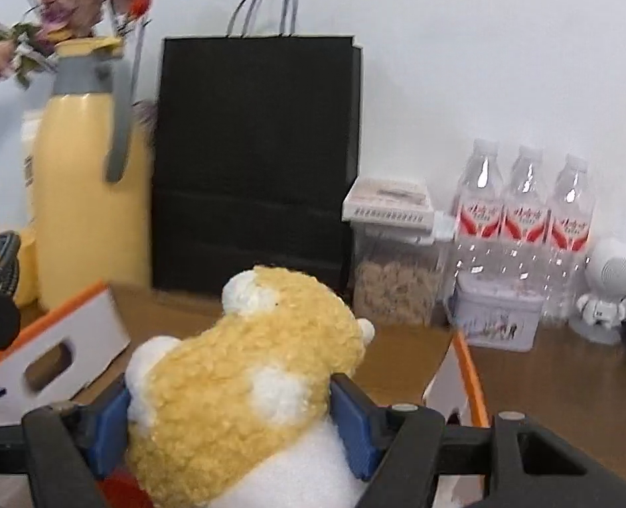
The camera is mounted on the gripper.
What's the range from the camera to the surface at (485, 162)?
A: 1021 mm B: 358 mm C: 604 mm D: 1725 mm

C

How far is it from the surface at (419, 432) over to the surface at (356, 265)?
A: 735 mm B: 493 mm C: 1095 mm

B

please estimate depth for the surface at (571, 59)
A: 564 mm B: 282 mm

A

